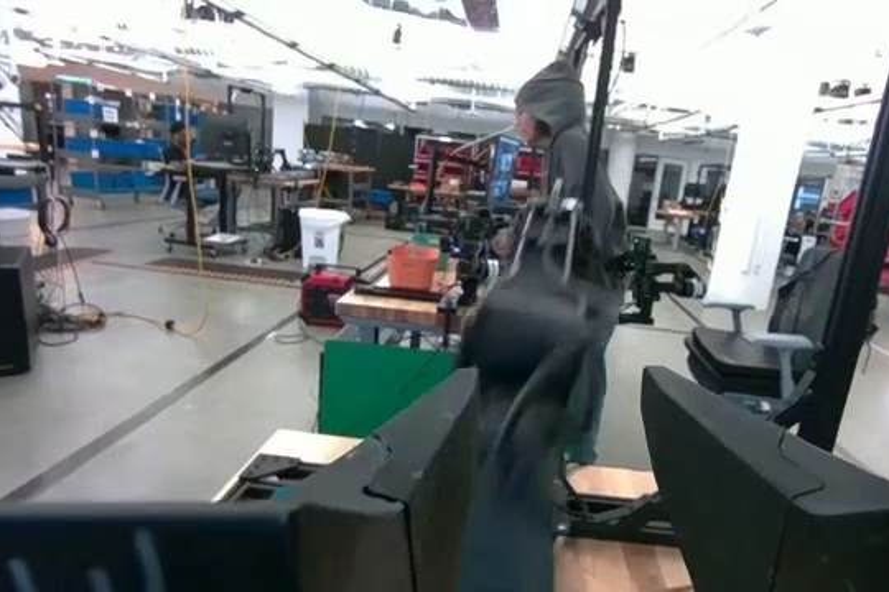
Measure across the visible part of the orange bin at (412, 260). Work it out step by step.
Actual span ≈ 17.9 cm
Edge pixels: (387, 265), (434, 269)
Span in the image = √((434 − 387)² + (269 − 265)²) = 47 px
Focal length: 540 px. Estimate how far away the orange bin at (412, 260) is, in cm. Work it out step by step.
Distance from the camera = focal length × actual span ÷ span in the image = 540 × 17.9 ÷ 47 = 205.7 cm
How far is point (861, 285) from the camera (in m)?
0.619
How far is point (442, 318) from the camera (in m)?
1.745
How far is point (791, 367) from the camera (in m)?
2.094
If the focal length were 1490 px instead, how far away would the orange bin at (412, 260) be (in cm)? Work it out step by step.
Distance from the camera = focal length × actual span ÷ span in the image = 1490 × 17.9 ÷ 47 = 567.5 cm
